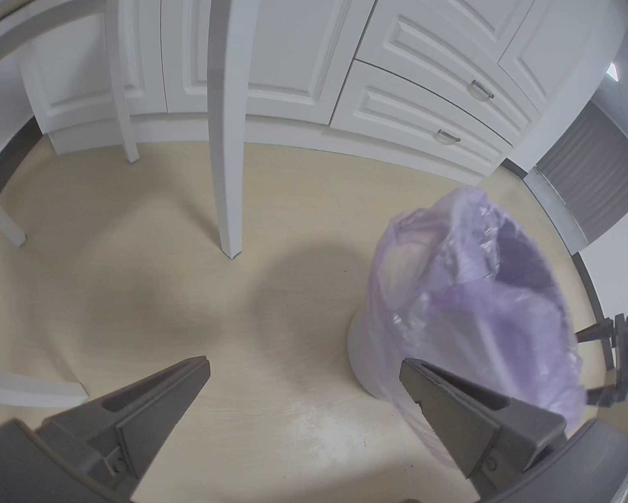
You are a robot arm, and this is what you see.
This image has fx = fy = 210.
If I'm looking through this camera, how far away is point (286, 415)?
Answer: 23.8 cm
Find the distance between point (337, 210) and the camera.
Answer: 47.1 cm
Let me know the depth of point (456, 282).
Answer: 11.9 cm
